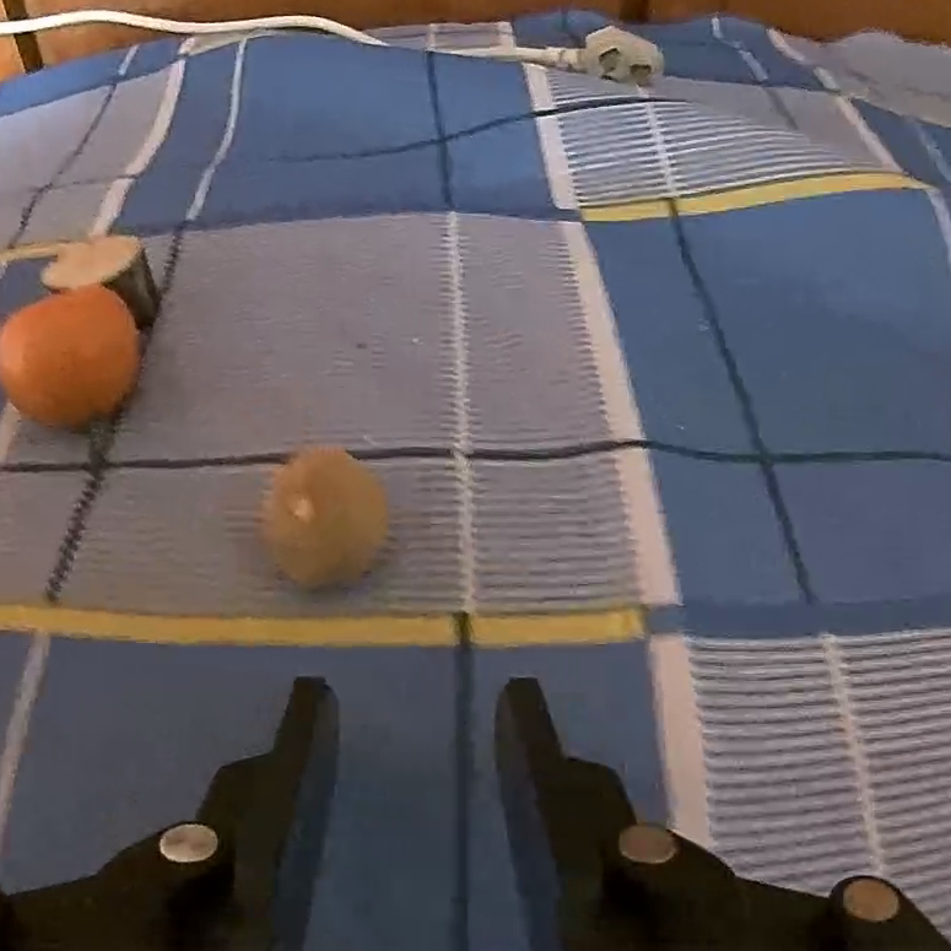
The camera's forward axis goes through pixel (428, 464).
Express the location of the plug relative to the camera as a 3D vector in cm, with the axes being x right, y down, z forward.
9.1, -20.0, 28.7
